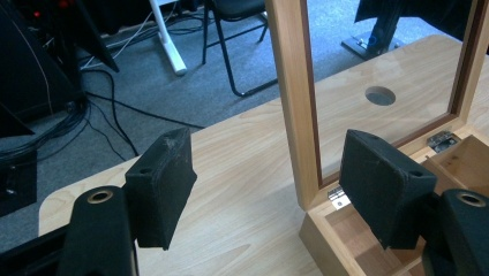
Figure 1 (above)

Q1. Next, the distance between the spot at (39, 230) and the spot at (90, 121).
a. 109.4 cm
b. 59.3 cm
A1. a

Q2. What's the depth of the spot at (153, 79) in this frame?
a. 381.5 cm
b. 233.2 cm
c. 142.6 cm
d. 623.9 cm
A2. c

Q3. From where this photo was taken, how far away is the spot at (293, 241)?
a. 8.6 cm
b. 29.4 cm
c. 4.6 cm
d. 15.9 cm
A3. b

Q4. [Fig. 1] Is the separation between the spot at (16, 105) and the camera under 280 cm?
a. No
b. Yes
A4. b

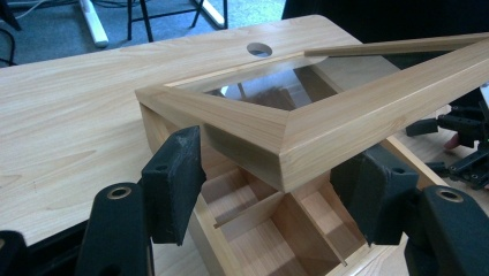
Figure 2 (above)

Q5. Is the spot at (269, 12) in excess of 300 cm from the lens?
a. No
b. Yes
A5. a

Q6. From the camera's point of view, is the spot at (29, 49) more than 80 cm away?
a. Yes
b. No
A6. a

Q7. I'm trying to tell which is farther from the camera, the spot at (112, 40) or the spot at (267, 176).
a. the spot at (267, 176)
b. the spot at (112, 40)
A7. b

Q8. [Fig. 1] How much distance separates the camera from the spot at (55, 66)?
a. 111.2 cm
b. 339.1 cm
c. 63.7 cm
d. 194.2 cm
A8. a

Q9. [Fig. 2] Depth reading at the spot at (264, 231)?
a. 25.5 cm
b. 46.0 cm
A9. a

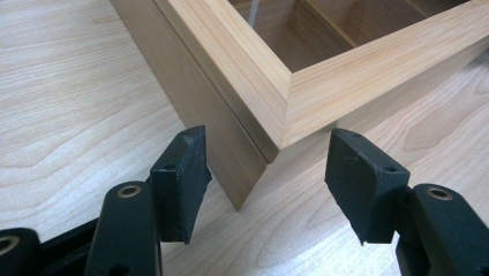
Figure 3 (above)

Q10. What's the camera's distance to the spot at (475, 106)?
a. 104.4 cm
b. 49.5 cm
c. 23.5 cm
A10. c

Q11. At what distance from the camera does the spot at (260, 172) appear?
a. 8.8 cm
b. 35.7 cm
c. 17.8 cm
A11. a

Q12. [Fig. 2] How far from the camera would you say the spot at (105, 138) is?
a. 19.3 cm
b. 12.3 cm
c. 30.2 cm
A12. c

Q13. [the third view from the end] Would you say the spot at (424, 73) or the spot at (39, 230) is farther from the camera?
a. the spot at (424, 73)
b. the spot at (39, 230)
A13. b

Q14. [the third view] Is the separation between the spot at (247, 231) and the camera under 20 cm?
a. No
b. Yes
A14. b

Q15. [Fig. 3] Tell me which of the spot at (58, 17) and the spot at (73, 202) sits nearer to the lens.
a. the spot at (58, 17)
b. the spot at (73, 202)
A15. b

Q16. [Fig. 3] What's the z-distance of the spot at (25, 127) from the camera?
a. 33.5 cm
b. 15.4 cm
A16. b

